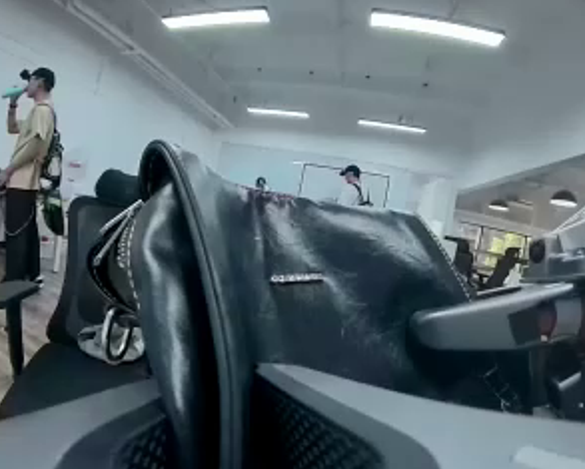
How far off is the point at <350, 82> from whoever took this picture in meters? No need to be exact.
5.5m

Compute the depth of the point at <156, 80> in camera coordinates. Use meters. No need to be exact.
4.4m

Let me check the distance from the point at <156, 130> to the point at <338, 152>. Use meters. No need to be exact.
3.7m

From this vantage point, how far off is the point at <296, 168> in meters? No need to be exact.
6.2m

please estimate depth for the point at <300, 156>
Use meters. No need to be exact.
6.2m

